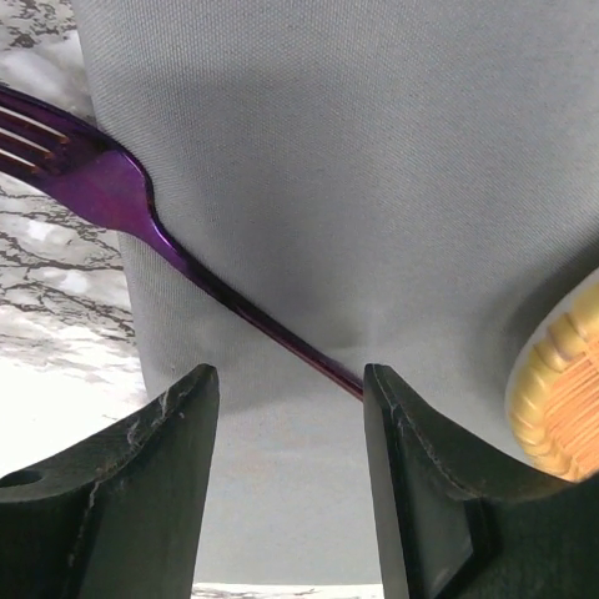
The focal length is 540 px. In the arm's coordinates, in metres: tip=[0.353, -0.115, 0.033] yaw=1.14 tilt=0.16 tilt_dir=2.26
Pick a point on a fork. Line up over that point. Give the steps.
Fork: at (40, 146)
Where the gripper would land: (291, 341)
Error right in the image: about -0.053 m
Error up in the image: about 0.062 m
Image right, in the arm's axes = (cos(yaw), sin(yaw)) = (cos(1.14), sin(1.14)) = (0.418, 0.909)
Image up, in the arm's axes = (-sin(yaw), cos(yaw)) = (-0.909, 0.418)
Move = error right * image right + error up * image up = -0.053 * (0.418, 0.909) + 0.062 * (-0.909, 0.418) = (-0.079, -0.022) m
New position = tip + move = (0.353, -0.115) + (-0.079, -0.022) = (0.274, -0.137) m
Length of the move = sqrt((-0.079)^2 + (-0.022)^2) = 0.082 m
Lined up before the move (within 0.02 m)? 0.082 >= 0.02, so no
